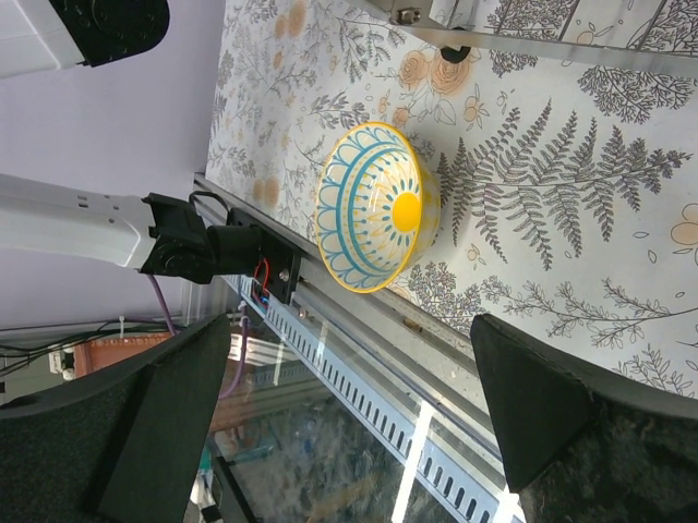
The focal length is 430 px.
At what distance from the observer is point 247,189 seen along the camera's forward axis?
59.9 centimetres

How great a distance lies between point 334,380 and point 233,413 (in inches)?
11.33

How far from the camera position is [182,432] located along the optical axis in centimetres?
10.6

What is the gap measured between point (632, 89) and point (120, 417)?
0.265 metres

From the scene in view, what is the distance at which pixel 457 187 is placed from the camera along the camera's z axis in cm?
31.0

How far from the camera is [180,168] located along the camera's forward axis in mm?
756

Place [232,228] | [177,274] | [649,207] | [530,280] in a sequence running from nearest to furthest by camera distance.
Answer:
[649,207], [530,280], [177,274], [232,228]

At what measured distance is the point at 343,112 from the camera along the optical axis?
1.371ft

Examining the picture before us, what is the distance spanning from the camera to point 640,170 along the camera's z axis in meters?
0.217

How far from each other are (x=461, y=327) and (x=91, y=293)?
0.691 meters

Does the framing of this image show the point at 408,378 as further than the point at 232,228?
No

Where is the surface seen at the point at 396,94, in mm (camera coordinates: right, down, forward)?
(37, -145, 359)

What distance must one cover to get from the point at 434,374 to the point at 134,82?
650 millimetres

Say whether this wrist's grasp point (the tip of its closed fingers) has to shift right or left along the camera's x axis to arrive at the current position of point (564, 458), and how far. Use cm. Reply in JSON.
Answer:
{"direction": "right", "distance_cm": 4.3}

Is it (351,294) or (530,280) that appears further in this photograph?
(351,294)

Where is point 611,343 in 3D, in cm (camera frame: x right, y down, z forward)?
(14.0, 4.2, 22.9)

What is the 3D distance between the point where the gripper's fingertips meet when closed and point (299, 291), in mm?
343

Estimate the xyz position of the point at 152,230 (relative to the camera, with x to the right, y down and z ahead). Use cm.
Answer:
(-20.8, -3.7, 43.9)

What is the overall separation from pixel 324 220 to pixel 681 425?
1.035ft

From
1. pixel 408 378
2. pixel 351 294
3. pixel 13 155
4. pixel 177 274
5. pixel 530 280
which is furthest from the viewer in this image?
pixel 13 155

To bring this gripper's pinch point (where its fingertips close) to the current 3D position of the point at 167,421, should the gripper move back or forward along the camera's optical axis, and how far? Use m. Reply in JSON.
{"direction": "back", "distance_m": 0.051}

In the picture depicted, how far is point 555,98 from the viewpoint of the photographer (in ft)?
0.826

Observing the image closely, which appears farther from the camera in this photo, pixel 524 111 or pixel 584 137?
pixel 524 111

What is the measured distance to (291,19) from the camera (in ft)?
1.627

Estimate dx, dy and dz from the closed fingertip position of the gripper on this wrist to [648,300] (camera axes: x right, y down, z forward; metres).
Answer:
(0.151, -0.001, 0.066)

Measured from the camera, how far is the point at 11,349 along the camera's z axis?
0.685 metres

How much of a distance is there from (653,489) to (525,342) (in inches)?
1.90
